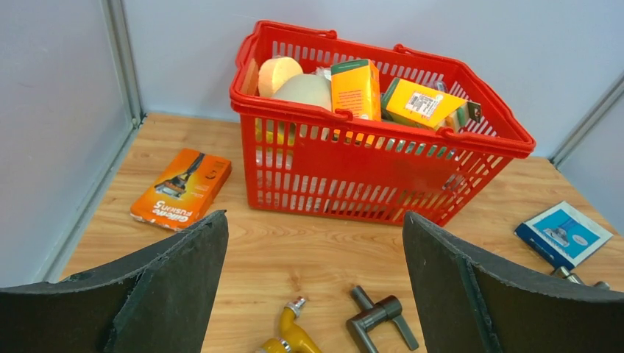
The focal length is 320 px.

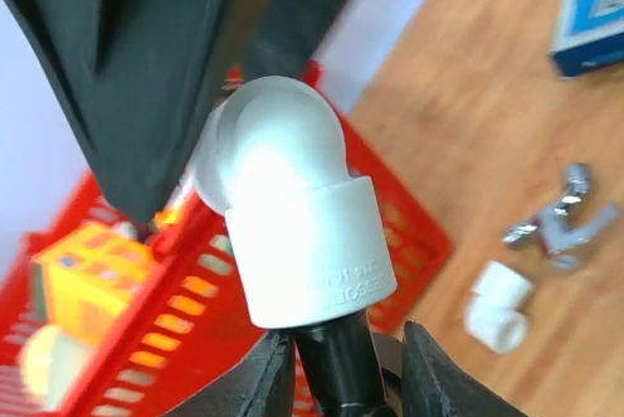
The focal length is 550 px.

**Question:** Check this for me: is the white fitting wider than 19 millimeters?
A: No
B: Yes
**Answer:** B

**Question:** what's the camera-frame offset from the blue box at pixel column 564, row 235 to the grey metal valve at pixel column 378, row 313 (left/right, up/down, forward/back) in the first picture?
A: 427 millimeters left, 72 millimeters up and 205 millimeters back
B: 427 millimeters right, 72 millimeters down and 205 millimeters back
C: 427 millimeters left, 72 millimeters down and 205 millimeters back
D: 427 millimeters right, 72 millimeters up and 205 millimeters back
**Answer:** C

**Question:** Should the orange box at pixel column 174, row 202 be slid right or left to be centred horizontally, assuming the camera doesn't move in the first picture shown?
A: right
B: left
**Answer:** A

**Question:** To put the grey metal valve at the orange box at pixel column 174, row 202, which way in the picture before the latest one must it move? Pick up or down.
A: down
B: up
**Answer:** B

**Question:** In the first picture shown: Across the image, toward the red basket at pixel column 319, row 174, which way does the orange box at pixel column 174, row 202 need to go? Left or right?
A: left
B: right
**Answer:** B

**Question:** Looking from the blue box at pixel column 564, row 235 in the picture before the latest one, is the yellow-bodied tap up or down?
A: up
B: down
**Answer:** B

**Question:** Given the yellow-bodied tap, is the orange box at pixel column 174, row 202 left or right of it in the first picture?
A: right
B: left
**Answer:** B

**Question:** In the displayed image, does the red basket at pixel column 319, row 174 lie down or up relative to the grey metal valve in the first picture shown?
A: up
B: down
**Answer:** A

